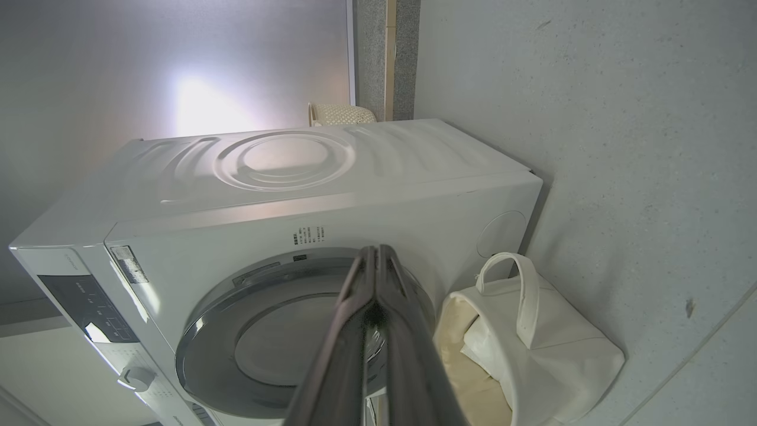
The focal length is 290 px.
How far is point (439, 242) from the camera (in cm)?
49.7
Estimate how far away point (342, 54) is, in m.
1.12
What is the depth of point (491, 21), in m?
0.59
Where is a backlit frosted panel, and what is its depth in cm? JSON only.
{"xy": [177, 71], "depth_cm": 98.5}
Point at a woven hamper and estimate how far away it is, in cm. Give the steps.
Position in the image: (339, 113)
Opposite edges: (308, 114), (374, 114)
Size in pixels = 374 - 308 = 66 px
Physical size ≈ 22.2 cm
Distance = focal length · physical size / size in pixels = 290 · 22.2 / 66 = 97.5 cm
